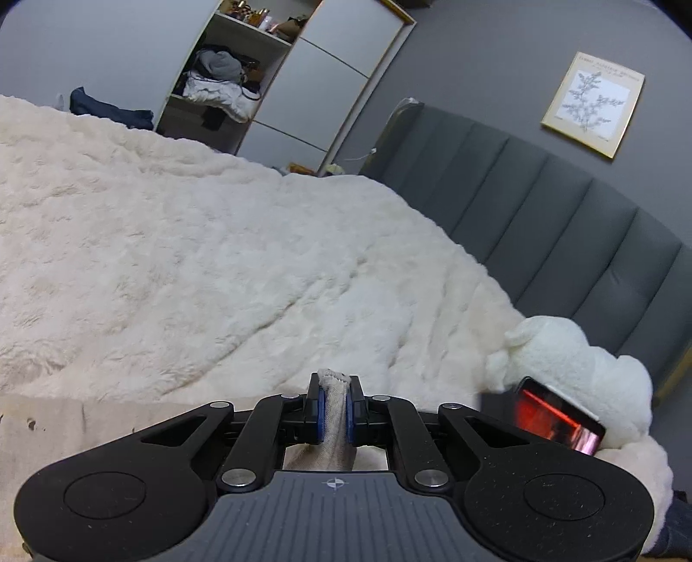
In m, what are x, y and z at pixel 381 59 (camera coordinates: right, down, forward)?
(0.322, -1.720, 1.762)

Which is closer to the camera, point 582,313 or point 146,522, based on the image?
point 146,522

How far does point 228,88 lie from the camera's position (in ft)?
5.07

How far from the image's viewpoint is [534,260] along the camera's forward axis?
0.90m

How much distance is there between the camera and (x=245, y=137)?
173.6 cm

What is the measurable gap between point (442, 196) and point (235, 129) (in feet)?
4.42

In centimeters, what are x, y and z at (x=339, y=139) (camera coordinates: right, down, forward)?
(2.9, -113.3, 200.9)

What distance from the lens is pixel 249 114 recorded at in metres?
1.68

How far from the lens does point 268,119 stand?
173.3 cm

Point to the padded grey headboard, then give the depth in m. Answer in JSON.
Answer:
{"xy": [540, 207], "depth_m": 0.891}

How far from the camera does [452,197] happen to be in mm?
1174

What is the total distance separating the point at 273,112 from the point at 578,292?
1.85 metres

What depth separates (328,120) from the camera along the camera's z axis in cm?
189.9

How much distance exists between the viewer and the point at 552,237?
0.86 meters

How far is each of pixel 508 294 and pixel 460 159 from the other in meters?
0.59

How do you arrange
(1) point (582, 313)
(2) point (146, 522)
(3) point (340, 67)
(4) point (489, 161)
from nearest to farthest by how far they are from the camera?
(2) point (146, 522), (1) point (582, 313), (4) point (489, 161), (3) point (340, 67)

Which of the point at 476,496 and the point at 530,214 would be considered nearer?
the point at 476,496

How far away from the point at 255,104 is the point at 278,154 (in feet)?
1.21
